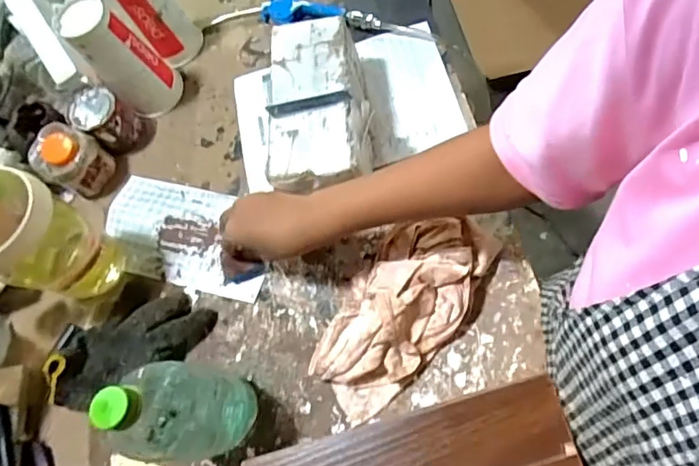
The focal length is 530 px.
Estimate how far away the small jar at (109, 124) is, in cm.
73.0
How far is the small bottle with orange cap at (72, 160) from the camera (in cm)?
69.4
